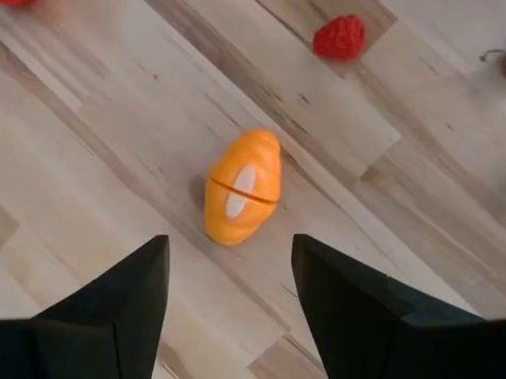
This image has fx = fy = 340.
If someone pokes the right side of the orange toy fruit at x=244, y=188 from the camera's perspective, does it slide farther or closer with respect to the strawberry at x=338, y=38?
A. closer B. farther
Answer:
B.
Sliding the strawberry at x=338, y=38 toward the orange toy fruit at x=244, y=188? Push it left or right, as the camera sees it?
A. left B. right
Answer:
A.
